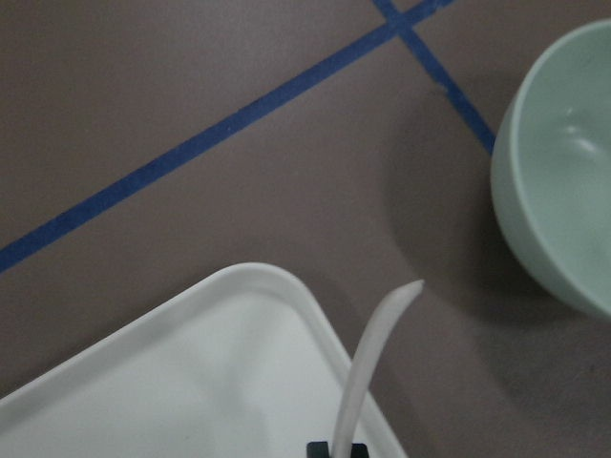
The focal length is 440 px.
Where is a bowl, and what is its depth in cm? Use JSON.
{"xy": [550, 176], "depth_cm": 23.7}
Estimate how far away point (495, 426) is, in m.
0.21
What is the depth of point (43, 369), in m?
0.20
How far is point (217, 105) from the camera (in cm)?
23.1
